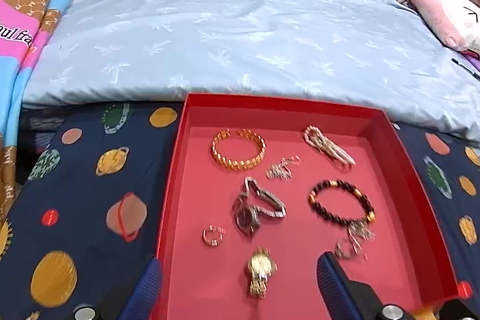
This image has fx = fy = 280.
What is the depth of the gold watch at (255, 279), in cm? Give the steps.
Actual size ≈ 3.8 cm
Edge pixels: (249, 295), (268, 252)
Size in the image = √((268 − 249)² + (295 − 252)²) = 47 px
Depth = focal length × actual size ÷ size in the image = 280 × 3.8 ÷ 47 = 22.6 cm
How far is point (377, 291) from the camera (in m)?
0.223
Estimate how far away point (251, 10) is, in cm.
52.2
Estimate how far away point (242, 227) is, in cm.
25.2
